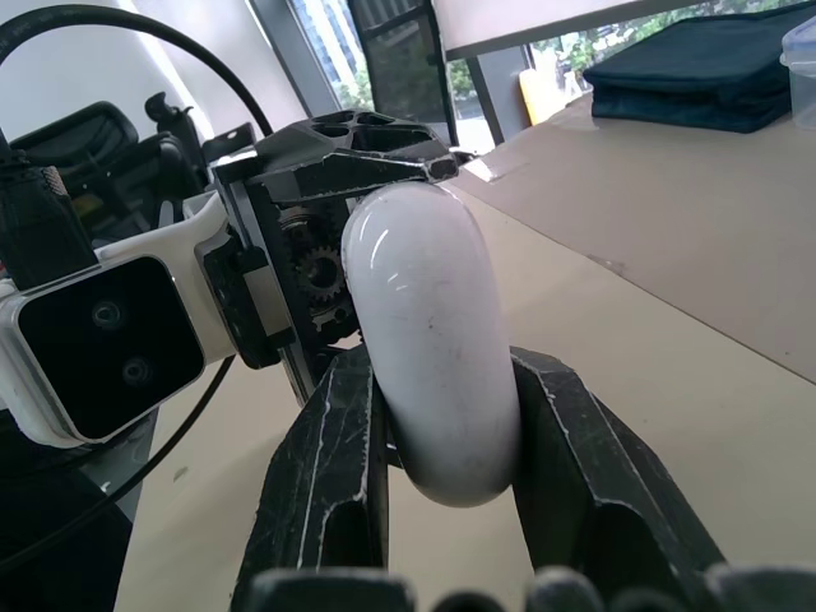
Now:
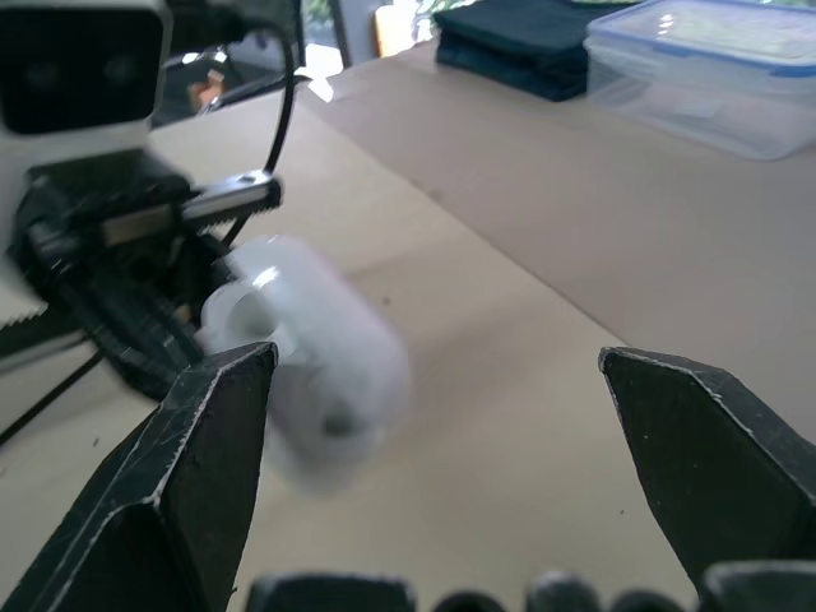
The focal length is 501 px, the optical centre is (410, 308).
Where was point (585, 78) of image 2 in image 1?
[788, 97]
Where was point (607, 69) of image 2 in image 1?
[814, 82]
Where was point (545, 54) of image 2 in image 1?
[726, 84]
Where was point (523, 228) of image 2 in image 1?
[738, 297]
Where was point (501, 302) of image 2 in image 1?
[728, 398]
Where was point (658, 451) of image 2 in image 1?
on the gripper
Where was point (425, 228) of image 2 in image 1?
[613, 310]
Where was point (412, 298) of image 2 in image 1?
[611, 398]
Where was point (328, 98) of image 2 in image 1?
[487, 177]
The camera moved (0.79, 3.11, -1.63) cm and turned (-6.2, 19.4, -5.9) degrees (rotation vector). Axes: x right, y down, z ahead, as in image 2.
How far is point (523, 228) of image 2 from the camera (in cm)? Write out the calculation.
In image 1: (738, 297)
Lens distortion: small
With the camera's turn undone = (738, 297) rotated by (6.2, -19.4, 5.9) degrees = (536, 269)
Parallax in y = 269 - 228 = 41 px
Pixels from centre = 269 - 308 = -39 px
Depth = (focal length * move down - pixels from centre * move ahead) / parallax = (501 * 3.11 - (-39) * (-1.63)) / 41 = (1558.11 - 63.57) / 41 = 1494.54 / 41 = 36.5 cm
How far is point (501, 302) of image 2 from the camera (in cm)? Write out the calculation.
In image 1: (728, 398)
Lens distortion: small
With the camera's turn undone = (728, 398) rotated by (6.2, -19.4, 5.9) degrees = (517, 354)
Parallax in y = 354 - 302 = 52 px
Pixels from centre = 354 - 308 = 46 px
Depth = (focal length * move down - pixels from centre * move ahead) / parallax = (501 * 3.11 - 46 * (-1.63)) / 52 = (1558.11 - (-74.98)) / 52 = 1633.09 / 52 = 31.4 cm
